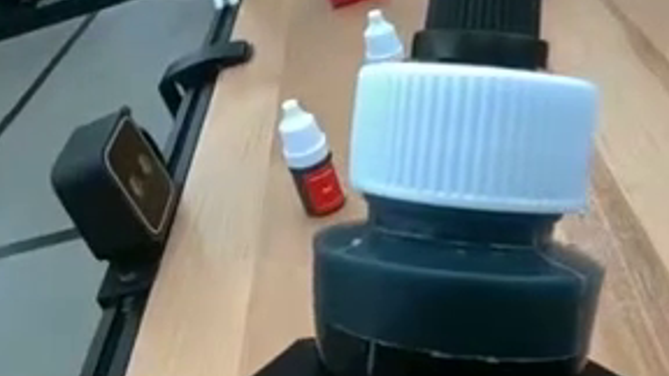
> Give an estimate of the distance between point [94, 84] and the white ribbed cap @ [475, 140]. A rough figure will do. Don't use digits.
three hundred thirty-eight centimetres
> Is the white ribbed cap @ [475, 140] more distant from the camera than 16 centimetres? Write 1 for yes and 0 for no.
0
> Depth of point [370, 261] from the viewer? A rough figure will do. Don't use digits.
eight centimetres
